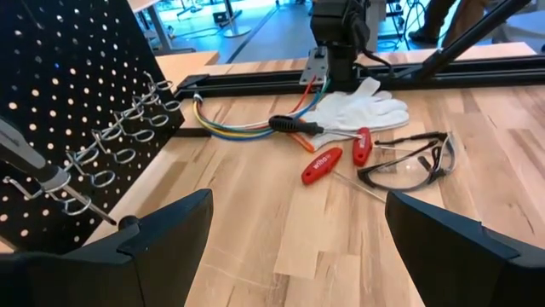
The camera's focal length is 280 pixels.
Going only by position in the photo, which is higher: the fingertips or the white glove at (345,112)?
the white glove at (345,112)
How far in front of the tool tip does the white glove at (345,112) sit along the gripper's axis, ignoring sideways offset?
35.6 cm
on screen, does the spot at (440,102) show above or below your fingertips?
above
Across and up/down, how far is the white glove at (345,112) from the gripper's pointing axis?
right by 10.4 cm / down by 3.2 cm
